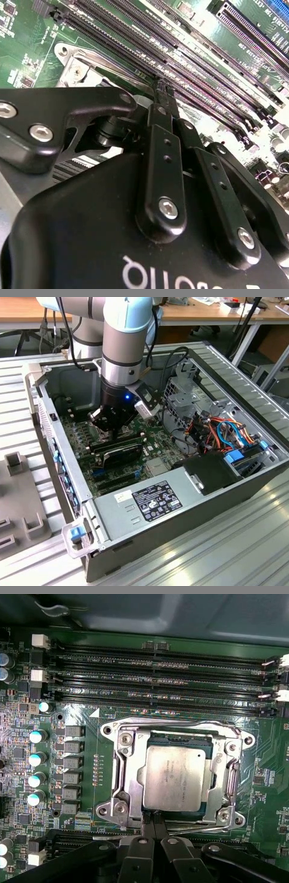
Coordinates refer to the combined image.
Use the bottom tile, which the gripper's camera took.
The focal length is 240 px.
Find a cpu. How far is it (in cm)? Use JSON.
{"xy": [180, 777], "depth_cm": 15.6}
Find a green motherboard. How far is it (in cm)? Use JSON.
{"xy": [2, 715], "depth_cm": 16.0}
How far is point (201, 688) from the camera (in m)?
0.16
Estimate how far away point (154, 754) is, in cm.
15.4
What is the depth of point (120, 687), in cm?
15.8
